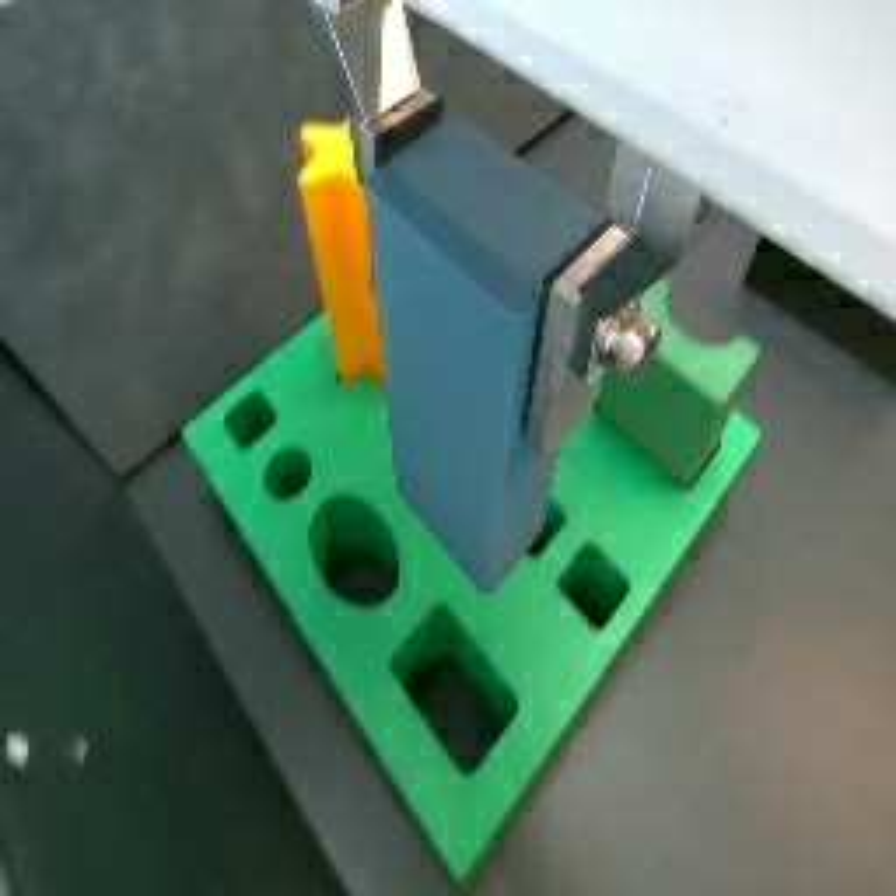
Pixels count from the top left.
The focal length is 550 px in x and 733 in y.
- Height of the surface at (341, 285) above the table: 10 centimetres
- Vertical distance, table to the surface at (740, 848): 0 centimetres
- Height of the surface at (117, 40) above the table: 14 centimetres
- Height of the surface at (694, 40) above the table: 26 centimetres
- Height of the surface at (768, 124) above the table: 26 centimetres
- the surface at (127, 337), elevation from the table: 5 centimetres
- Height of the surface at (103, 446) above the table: 2 centimetres
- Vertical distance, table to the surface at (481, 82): 5 centimetres
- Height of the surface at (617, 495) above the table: 5 centimetres
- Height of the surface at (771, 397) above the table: 0 centimetres
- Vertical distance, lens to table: 29 centimetres
